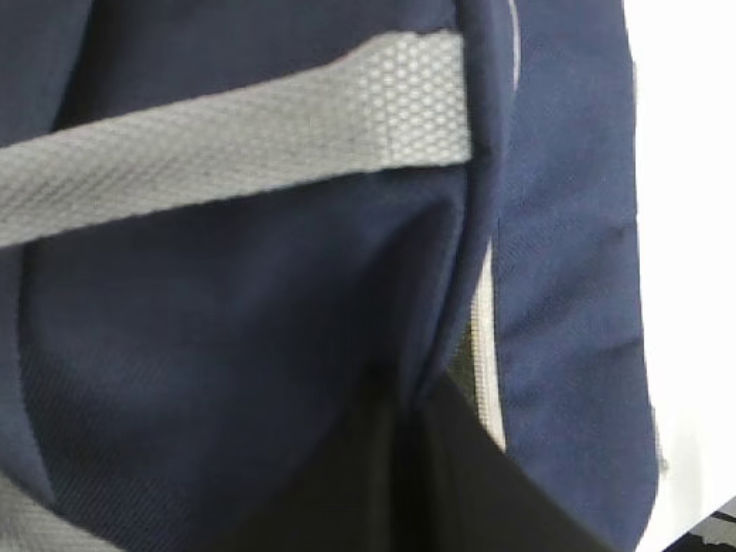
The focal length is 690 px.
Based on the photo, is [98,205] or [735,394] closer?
[98,205]

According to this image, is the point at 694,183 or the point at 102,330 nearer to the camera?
the point at 102,330

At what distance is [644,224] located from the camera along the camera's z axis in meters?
0.539

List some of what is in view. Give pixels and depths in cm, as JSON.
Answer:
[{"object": "blue fabric", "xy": [227, 361], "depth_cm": 12.1}]

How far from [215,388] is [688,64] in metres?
0.557

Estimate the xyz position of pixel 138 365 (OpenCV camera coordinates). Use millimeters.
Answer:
(-39, 15, 121)

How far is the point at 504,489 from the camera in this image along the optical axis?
0.080 metres

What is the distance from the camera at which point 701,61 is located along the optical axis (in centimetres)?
56.9

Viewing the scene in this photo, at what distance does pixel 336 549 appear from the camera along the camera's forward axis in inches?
2.60

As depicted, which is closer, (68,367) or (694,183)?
(68,367)

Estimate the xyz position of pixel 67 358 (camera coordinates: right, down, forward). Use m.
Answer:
(-0.051, 0.014, 0.121)

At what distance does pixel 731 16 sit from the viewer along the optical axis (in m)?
0.590

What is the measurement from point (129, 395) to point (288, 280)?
0.110 ft

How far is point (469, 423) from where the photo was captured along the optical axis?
9.7cm

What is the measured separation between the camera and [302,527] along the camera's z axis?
0.071 metres

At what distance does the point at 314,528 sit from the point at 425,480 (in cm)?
2.5

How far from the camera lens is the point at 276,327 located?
4.71 inches

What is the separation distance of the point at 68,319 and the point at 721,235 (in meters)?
0.608
